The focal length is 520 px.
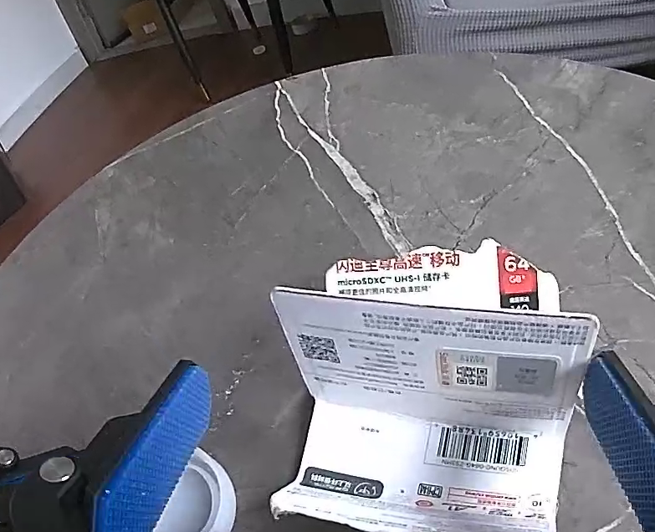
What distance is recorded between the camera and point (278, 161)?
0.246 m

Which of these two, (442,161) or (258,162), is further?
(258,162)

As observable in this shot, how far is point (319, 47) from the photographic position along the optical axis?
1.435 meters

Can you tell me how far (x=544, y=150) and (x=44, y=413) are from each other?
0.789 feet

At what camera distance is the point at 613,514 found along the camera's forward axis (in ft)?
0.359

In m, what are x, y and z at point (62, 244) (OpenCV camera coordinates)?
(-0.148, -0.009, 0.260)

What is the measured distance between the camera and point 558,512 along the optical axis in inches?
4.56

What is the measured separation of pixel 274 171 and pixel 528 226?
122 millimetres

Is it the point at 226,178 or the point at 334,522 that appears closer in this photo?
the point at 334,522

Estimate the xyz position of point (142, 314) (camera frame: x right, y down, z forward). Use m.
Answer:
(-0.079, 0.022, 0.208)

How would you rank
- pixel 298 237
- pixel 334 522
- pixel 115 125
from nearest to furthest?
pixel 334 522
pixel 298 237
pixel 115 125

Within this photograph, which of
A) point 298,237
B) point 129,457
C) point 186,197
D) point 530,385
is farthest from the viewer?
point 186,197

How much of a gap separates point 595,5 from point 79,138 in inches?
62.49

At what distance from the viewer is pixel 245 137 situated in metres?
0.269

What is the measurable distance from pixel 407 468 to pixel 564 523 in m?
0.046

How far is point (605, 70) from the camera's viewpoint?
222 millimetres

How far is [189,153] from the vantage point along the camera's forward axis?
27.6 centimetres

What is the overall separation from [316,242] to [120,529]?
0.144 meters

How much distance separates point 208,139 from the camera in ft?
0.919

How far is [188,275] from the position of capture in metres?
0.215

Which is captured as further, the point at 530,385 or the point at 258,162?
the point at 258,162

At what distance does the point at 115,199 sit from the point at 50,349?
0.313ft

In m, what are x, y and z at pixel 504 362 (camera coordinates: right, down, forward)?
(0.039, 0.022, 0.110)
